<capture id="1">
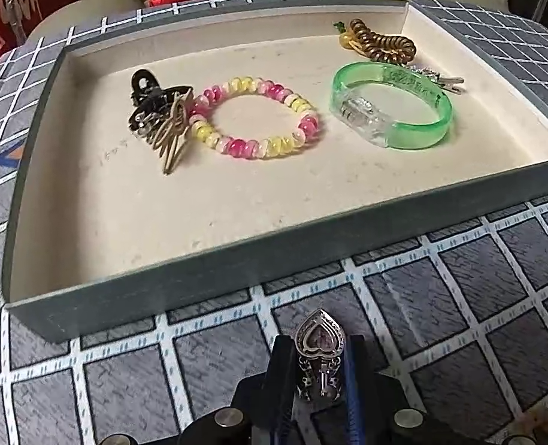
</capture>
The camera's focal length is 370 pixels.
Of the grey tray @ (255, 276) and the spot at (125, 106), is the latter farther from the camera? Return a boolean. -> True
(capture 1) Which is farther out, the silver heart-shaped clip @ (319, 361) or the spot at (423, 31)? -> The spot at (423, 31)
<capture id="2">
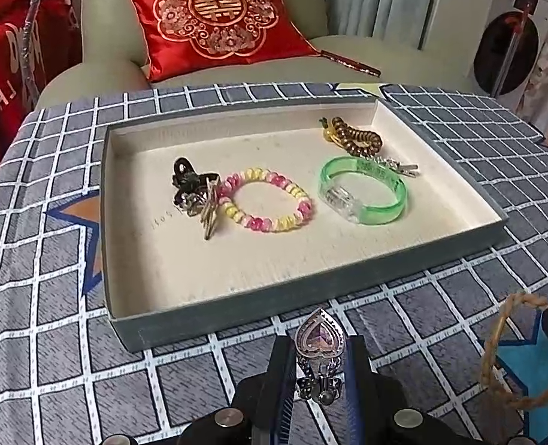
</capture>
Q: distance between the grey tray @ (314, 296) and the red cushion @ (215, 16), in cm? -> About 80.2 cm
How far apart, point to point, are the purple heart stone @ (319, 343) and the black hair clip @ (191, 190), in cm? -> About 17.8 cm
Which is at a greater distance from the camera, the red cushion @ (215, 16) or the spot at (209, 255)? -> The red cushion @ (215, 16)
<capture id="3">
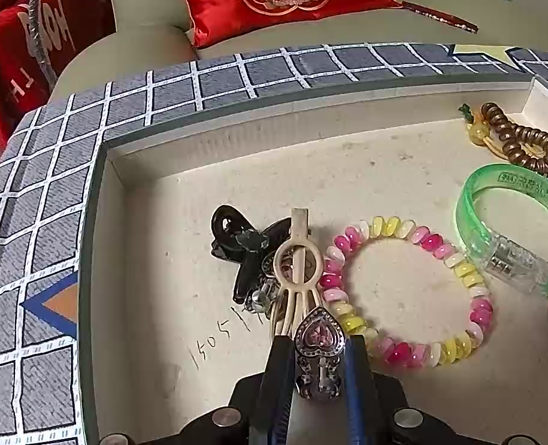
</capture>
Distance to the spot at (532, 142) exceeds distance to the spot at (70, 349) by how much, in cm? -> About 3.9 cm
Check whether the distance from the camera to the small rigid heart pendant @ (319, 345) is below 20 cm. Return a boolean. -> True
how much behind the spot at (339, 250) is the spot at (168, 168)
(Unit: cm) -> About 4.9 cm
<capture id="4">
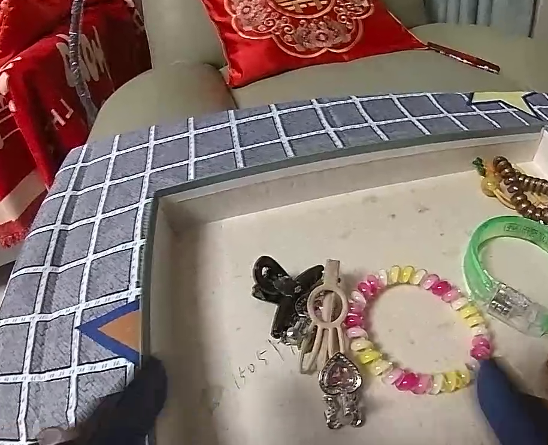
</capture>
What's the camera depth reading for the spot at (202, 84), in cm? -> About 62.2 cm
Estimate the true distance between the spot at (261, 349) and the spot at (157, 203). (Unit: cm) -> About 10.5 cm
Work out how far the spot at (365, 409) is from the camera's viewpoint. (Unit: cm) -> About 14.0 cm
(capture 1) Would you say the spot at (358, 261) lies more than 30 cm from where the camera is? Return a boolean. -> False
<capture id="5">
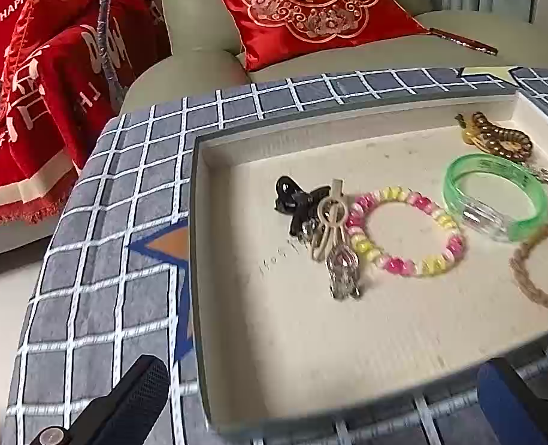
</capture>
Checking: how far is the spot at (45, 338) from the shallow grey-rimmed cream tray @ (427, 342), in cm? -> About 23.9 cm
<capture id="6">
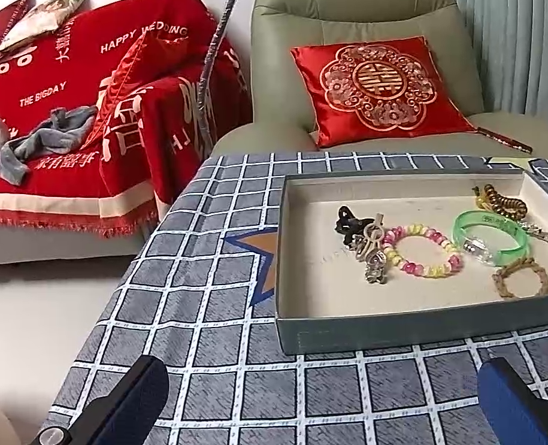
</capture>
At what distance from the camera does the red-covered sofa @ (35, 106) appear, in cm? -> About 142.8 cm
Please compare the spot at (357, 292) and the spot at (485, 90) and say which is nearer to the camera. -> The spot at (357, 292)
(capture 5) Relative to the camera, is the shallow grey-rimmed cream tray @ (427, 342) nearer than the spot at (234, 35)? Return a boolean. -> True
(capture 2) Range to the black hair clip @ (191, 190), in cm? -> About 27.3 cm
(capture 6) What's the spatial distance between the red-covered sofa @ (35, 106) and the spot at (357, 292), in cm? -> About 177.3 cm
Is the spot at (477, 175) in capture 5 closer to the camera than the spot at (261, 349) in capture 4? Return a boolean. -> False
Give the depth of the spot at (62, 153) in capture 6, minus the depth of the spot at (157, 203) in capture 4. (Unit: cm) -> 82.9 cm
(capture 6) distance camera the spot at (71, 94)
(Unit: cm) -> About 140.3 cm
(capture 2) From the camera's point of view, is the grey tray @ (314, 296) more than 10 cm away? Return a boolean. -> True
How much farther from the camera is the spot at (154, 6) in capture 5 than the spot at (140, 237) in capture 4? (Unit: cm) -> 90.3 cm
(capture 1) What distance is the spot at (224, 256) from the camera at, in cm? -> About 11.7 cm
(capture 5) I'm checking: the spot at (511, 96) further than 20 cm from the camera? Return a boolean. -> True
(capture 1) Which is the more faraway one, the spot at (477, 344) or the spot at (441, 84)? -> The spot at (441, 84)
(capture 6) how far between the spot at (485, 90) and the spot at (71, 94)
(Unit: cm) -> About 171.1 cm
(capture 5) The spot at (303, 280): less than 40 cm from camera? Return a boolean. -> True
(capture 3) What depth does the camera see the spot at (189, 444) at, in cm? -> About 6.9 cm
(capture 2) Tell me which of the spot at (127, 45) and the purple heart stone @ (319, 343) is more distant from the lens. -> The spot at (127, 45)
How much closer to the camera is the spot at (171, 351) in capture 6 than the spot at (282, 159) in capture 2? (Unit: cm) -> 8.3 cm
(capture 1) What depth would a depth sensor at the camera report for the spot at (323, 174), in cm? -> About 17.7 cm
